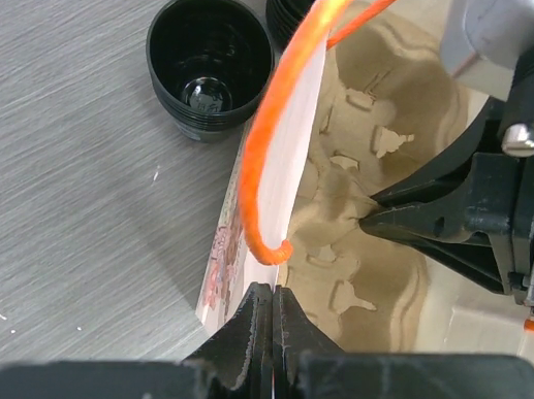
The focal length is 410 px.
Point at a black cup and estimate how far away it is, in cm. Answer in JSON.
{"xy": [209, 48], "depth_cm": 33.4}
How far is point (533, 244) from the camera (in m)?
0.11
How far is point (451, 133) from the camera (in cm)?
24.3
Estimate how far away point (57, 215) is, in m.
0.38
